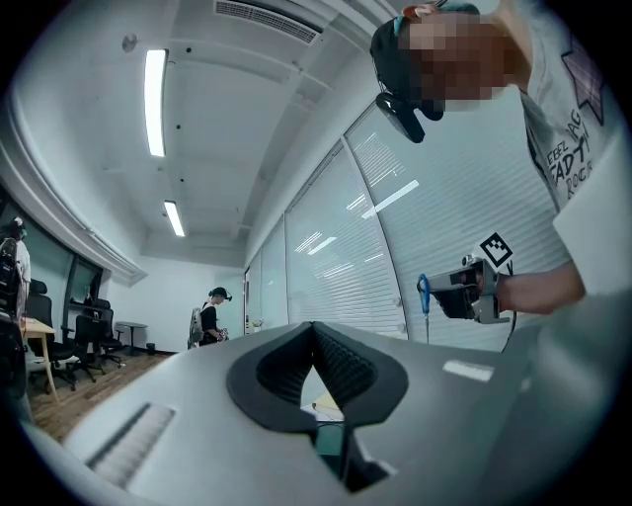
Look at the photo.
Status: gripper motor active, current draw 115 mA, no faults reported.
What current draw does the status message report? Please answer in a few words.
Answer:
115 mA
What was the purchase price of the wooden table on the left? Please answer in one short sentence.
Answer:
The price of the table cannot be determined from the photo.
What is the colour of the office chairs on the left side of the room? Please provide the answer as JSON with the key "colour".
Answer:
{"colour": "black"}
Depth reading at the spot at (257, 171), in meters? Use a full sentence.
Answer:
Seen from the camera, the spot at (257, 171) lies at a depth of 2.36 m.
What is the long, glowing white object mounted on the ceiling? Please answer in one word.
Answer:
Light
